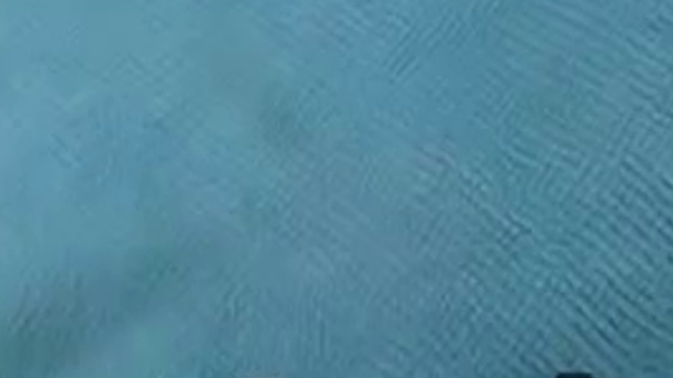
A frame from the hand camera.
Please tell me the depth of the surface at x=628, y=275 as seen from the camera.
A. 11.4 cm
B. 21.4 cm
A. 11.4 cm
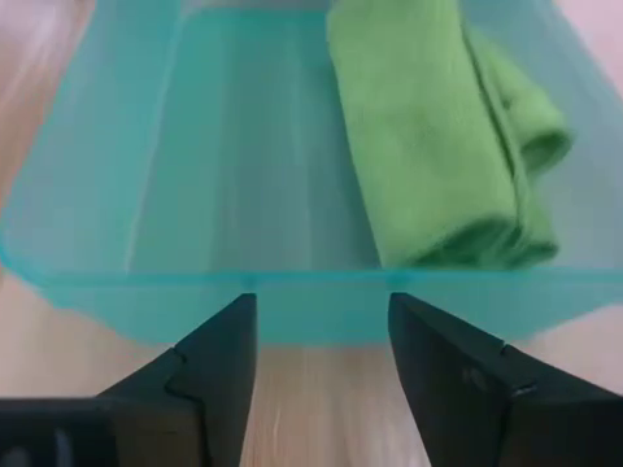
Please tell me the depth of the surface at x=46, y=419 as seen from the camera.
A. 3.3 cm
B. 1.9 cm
A. 3.3 cm
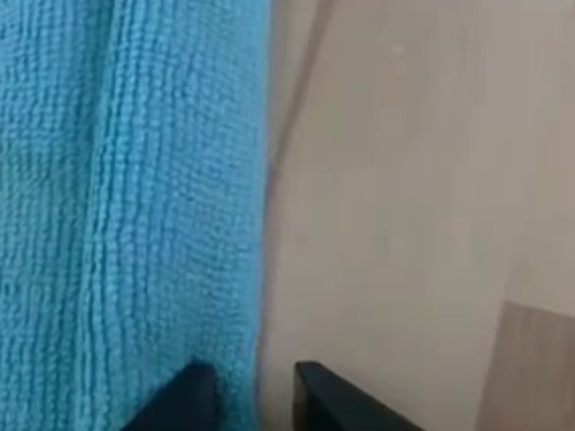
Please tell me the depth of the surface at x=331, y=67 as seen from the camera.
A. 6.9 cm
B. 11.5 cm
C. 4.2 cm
B. 11.5 cm
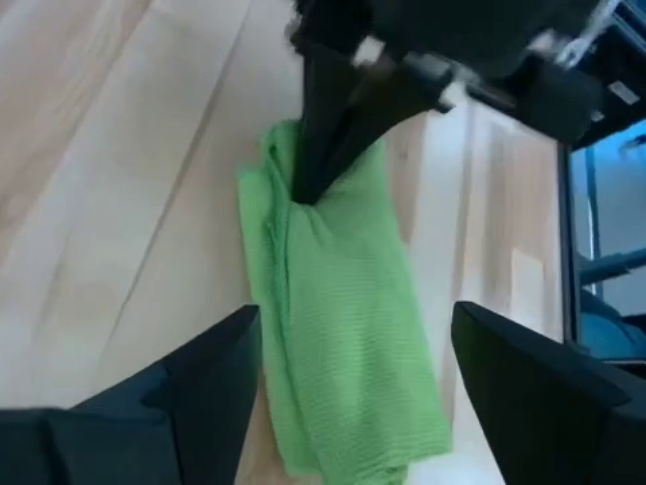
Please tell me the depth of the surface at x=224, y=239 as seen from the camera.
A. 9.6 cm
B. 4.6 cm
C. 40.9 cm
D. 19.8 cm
D. 19.8 cm
